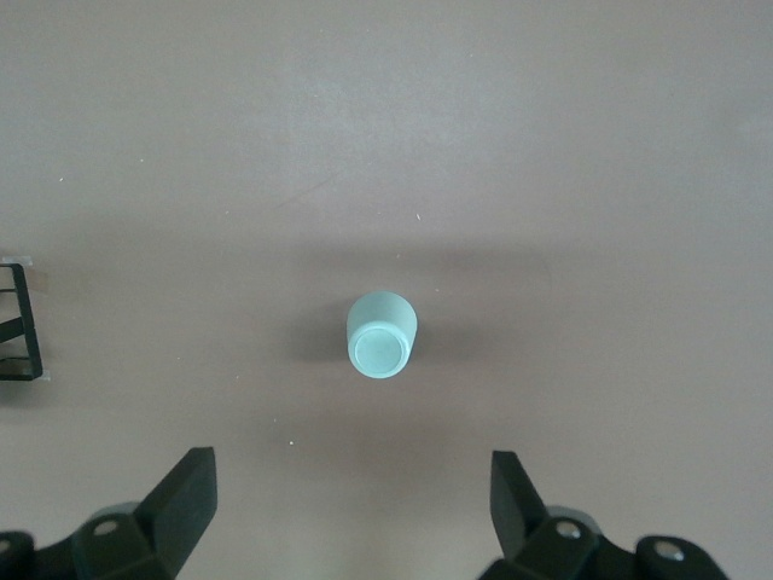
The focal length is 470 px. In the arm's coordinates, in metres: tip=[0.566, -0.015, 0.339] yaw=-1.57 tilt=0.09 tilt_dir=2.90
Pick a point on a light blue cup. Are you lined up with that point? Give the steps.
Light blue cup: at (382, 323)
Spot straight below the gripper: (383, 282)
Offset right in the image ≈ 0.001 m
Offset up in the image ≈ -0.023 m
Image right, in the arm's axes = (cos(yaw), sin(yaw)) = (cos(-1.57), sin(-1.57)) = (0.001, -1.000)
Image up, in the arm's axes = (-sin(yaw), cos(yaw)) = (1.000, 0.001)
Move = offset right * image right + offset up * image up = 0.001 * (0.001, -1.000) + (-0.023) * (1.000, 0.001) = (-0.023, -0.001) m
Goal = tip + move = (0.566, -0.015) + (-0.023, -0.001) = (0.543, -0.016) m
Distance to move = sqrt((-0.023)^2 + (-0.001)^2) = 0.023 m
Lined up (within 0.02 m)? 0.023 >= 0.02, so no
